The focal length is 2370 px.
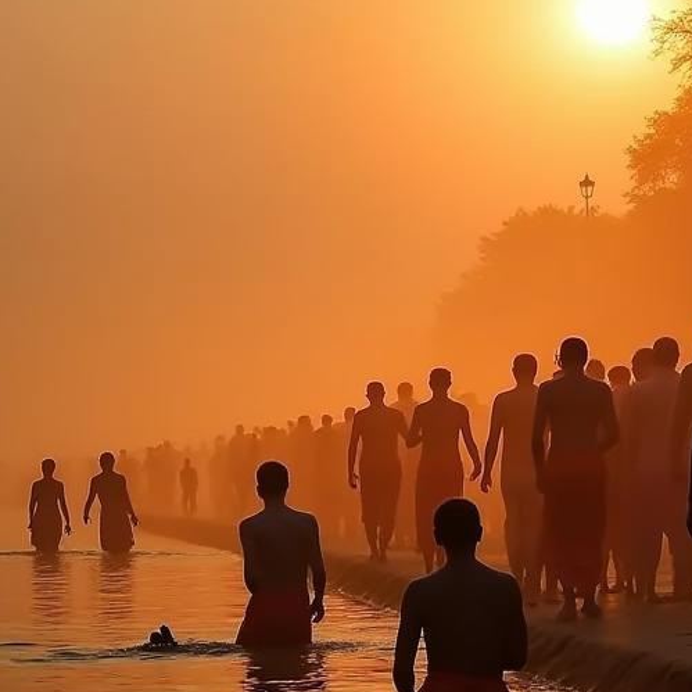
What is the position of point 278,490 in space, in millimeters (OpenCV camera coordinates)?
(-486, 1031, 16931)

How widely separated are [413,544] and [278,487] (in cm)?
2208

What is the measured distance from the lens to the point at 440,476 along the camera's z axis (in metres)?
24.0

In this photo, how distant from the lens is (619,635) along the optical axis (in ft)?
54.1

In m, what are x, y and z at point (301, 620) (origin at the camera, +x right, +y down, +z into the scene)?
(-0.33, 2.05, 17.60)

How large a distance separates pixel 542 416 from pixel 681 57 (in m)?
57.2

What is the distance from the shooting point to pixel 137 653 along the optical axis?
18.4 metres

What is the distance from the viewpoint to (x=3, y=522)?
75.6 meters

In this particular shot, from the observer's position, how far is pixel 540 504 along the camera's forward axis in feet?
72.5

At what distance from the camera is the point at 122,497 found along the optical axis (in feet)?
122

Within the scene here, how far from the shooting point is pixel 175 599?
27122 millimetres

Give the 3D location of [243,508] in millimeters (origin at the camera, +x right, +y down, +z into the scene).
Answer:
(-2297, 3630, 52984)

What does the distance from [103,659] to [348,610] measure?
270 inches

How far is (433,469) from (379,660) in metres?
6.74

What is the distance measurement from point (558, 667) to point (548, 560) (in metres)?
2.37

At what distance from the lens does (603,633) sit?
1682 centimetres

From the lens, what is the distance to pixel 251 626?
17.6m
